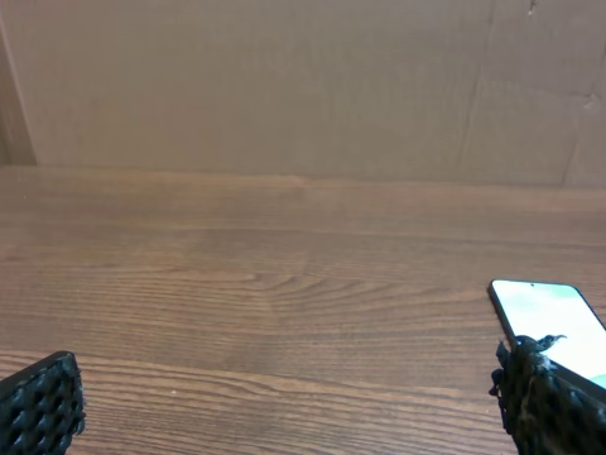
(1) Which way is the phone from the fingertips, left or right, and how far? [millimetres] Leave out the unit. Count right as positive.
Solution: +226
(2) Determine the axial distance between the fingertips and the phone. [millimetres] Leave out the unit.
Solution: 212
